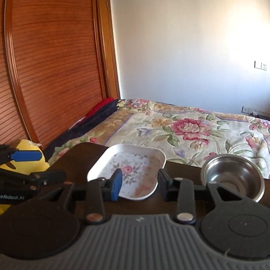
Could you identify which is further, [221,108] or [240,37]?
[221,108]

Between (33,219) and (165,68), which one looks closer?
(33,219)

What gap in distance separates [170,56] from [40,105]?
158.8 centimetres

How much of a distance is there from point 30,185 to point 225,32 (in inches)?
78.52

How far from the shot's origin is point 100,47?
1042 millimetres

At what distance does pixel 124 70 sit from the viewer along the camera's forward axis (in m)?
2.094

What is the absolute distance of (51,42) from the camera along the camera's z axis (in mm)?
689

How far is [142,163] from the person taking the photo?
35.0cm

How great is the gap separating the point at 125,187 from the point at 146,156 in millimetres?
100

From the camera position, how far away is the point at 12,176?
0.124 m

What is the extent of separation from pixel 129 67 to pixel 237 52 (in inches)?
57.17

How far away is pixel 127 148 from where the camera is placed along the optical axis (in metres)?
0.388

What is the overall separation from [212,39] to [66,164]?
1.868 m

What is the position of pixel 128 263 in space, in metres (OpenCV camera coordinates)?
(-0.002, 0.038, 0.034)

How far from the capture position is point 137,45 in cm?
181.3

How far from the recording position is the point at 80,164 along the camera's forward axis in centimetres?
37.6

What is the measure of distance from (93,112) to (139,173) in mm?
886

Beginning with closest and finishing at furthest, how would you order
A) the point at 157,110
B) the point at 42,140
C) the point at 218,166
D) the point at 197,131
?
the point at 218,166, the point at 42,140, the point at 197,131, the point at 157,110

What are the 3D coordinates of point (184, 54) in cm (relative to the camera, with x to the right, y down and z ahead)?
(58.9, -97.7, 162.1)

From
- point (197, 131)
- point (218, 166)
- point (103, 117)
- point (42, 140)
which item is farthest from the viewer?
point (103, 117)

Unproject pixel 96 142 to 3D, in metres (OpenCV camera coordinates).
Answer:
(-0.221, 0.040, 0.869)

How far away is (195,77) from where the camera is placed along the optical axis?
1.699 metres
